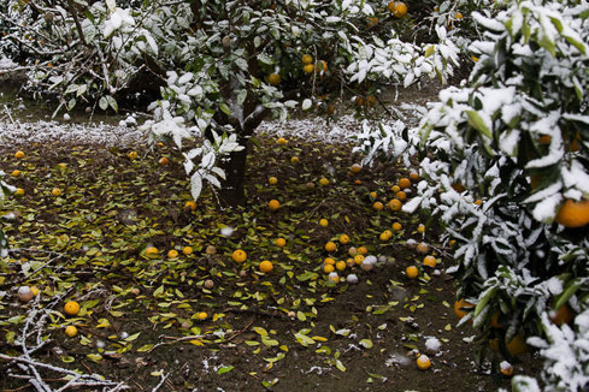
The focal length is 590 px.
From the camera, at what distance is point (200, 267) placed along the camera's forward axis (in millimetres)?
3579

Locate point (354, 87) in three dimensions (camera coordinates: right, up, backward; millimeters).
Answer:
(394, 737, -3946)

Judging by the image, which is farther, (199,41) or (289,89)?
(289,89)

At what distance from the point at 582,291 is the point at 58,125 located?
561 cm

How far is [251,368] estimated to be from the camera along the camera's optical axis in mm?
2855

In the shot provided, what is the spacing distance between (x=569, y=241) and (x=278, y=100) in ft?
6.25

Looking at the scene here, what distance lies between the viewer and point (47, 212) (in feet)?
13.5

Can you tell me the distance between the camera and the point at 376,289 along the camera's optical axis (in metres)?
3.52

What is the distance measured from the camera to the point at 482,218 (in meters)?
1.99

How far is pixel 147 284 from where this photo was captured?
3.39 m

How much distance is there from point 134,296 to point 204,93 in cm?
123

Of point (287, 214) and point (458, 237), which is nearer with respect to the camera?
point (458, 237)

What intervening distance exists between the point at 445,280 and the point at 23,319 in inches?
94.4

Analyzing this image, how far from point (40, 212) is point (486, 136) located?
11.4 ft

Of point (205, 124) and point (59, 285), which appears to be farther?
point (59, 285)

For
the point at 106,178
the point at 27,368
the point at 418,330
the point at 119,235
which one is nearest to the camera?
the point at 27,368

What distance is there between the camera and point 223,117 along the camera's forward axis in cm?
385

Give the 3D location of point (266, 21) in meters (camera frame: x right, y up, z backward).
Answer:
(-0.15, 0.91, -2.98)

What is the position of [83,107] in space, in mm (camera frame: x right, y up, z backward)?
(-2487, 1044, -6678)

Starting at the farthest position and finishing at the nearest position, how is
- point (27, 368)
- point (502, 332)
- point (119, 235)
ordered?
point (119, 235)
point (27, 368)
point (502, 332)

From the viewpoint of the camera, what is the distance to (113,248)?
370 centimetres

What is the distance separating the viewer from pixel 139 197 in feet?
14.4

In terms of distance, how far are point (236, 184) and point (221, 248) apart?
599mm
